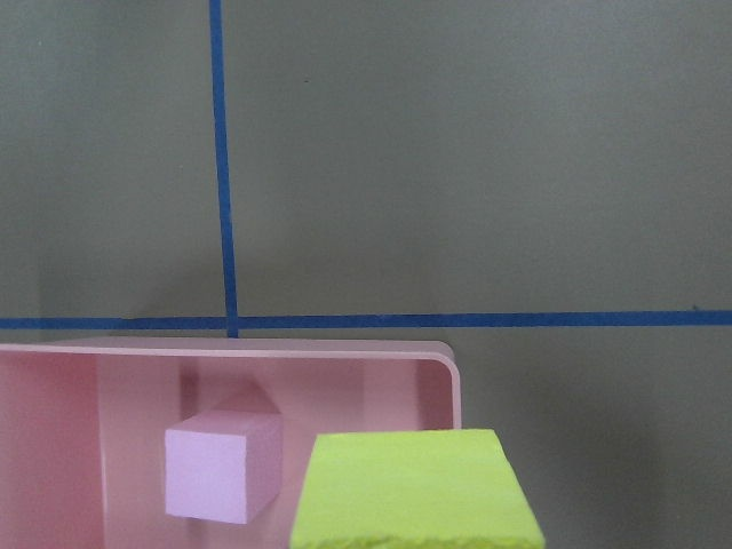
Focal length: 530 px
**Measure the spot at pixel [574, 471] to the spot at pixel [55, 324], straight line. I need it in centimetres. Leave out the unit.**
44.5

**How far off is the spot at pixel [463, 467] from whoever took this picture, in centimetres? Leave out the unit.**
14.2

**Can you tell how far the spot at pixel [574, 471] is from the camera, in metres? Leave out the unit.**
0.371

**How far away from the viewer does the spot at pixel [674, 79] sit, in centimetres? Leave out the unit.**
35.1

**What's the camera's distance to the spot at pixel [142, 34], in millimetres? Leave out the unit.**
442

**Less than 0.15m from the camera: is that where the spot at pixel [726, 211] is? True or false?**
False.

